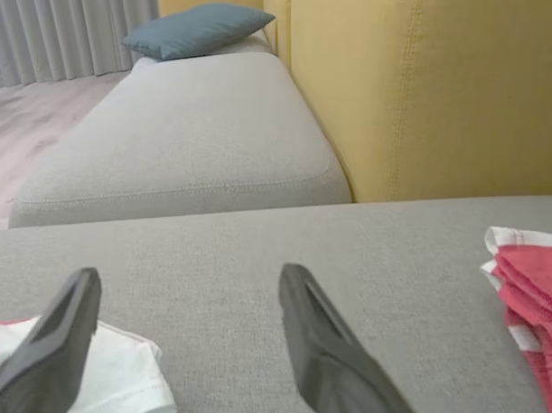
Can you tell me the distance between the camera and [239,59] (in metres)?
1.53

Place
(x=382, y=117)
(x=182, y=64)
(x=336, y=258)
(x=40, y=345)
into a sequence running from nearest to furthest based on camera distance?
1. (x=40, y=345)
2. (x=336, y=258)
3. (x=382, y=117)
4. (x=182, y=64)

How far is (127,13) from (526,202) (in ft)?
11.89

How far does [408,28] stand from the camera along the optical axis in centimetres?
57.1

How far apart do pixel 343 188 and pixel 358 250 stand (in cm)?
32.1

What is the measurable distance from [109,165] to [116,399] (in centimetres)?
55.3

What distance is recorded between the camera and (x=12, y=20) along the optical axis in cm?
338.2

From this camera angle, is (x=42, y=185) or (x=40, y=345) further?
(x=42, y=185)

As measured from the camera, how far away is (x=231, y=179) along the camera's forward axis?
68.3 centimetres

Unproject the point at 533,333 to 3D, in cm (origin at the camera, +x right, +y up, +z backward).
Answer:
(15.9, -8.0, -30.5)

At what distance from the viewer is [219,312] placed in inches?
13.20

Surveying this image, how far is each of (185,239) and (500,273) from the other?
268mm

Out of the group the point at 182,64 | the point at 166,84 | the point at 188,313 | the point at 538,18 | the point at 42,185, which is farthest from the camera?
the point at 182,64

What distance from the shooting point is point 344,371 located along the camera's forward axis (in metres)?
0.08

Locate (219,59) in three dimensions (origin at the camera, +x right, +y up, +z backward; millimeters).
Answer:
(-189, 488, -1521)

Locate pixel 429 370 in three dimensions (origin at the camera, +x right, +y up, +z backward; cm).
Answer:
(9.5, -10.3, -29.3)

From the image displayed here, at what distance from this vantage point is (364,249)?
420 mm

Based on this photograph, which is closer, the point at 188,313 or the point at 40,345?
the point at 40,345

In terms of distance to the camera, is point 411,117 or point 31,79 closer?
point 411,117

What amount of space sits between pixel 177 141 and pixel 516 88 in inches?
18.88

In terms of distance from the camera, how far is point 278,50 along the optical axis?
5.937 feet

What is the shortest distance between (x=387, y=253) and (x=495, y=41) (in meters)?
0.30

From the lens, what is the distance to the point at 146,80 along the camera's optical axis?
4.291ft
